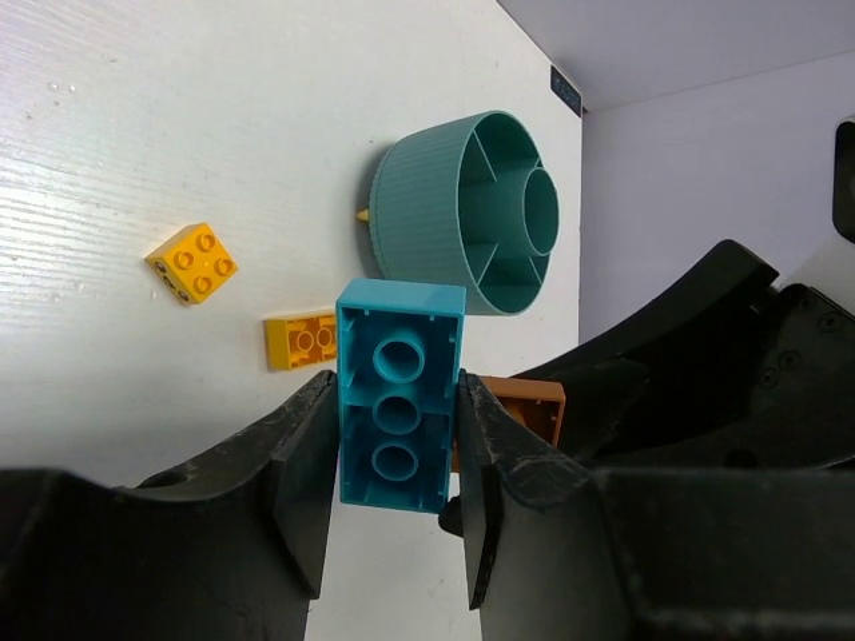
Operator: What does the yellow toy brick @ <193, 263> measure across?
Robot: 35 millimetres
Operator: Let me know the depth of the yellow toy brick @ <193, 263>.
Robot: 269 millimetres
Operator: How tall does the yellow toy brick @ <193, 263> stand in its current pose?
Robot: 22 millimetres
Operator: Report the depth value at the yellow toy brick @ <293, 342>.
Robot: 325 millimetres
